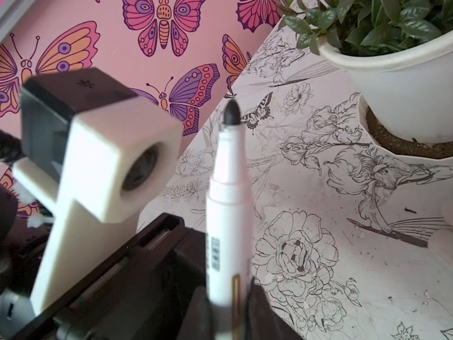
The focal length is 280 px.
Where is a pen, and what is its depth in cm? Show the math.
Location: (229, 198)
Edges: (206, 250), (251, 250)
Size in the image = 251 - 206 = 45 px
Physical size: about 1.2 cm
Distance from the camera = focal length * physical size / size in the image = 280 * 1.2 / 45 = 7.5 cm
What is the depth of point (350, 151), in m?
0.37
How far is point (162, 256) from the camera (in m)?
0.13
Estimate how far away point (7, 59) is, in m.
0.51
